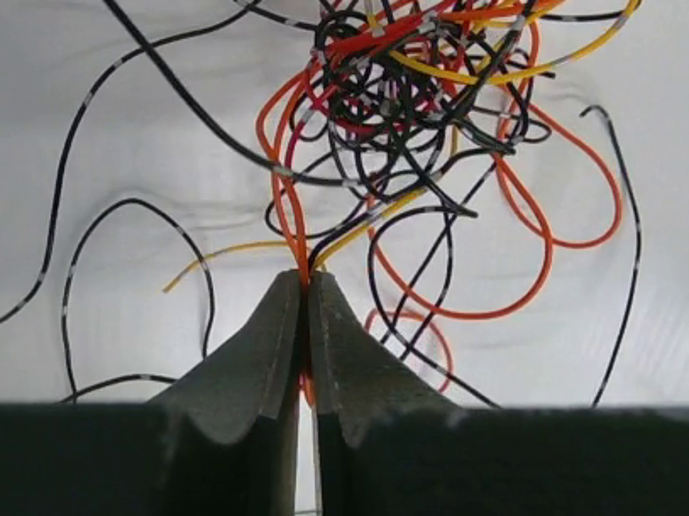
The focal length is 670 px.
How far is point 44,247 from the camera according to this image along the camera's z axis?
198 mm

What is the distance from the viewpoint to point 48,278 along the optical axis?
0.20 meters

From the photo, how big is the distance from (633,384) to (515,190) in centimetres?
12.3

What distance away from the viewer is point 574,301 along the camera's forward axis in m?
0.26

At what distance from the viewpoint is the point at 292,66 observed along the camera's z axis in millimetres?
186

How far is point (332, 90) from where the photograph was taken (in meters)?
0.15

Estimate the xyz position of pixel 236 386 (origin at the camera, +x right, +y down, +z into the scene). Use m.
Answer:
(-0.014, 0.016, 0.085)

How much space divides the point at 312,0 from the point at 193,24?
0.03 metres

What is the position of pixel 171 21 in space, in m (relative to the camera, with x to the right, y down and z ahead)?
(-0.046, -0.064, 0.172)

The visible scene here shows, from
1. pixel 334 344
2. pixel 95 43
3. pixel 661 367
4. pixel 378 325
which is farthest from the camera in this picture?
pixel 661 367

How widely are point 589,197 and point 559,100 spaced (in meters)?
0.04

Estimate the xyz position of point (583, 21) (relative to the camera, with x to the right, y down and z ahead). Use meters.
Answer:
(0.069, -0.068, 0.190)

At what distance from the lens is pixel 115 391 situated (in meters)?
0.23

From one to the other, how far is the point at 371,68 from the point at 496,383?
159 millimetres

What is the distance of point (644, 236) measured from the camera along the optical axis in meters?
0.25

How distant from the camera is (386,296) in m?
0.24

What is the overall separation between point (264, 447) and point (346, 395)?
0.054 feet

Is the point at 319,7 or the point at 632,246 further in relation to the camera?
the point at 632,246

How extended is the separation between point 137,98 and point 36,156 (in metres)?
0.03

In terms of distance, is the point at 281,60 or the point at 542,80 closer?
the point at 281,60

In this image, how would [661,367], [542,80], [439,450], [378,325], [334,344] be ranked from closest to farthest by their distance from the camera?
[439,450] < [334,344] < [542,80] < [378,325] < [661,367]

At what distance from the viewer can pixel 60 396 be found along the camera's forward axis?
22.9 cm

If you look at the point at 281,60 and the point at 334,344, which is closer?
the point at 334,344
